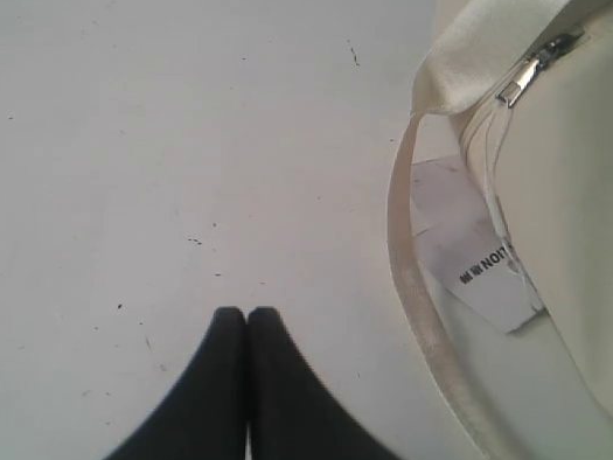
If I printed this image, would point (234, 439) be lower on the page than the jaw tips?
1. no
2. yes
2. yes
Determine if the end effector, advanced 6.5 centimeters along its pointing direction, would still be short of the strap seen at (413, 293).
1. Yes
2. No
1. Yes
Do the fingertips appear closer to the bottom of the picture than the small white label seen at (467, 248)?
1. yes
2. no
1. yes
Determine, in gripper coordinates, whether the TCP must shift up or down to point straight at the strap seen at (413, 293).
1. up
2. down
2. down
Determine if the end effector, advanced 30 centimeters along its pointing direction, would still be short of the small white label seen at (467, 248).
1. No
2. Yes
1. No
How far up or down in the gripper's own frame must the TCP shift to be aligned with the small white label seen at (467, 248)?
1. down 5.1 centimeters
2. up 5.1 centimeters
1. down 5.1 centimeters
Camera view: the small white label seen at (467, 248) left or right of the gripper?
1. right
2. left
1. right
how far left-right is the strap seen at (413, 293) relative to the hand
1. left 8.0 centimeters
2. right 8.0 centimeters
2. right 8.0 centimeters
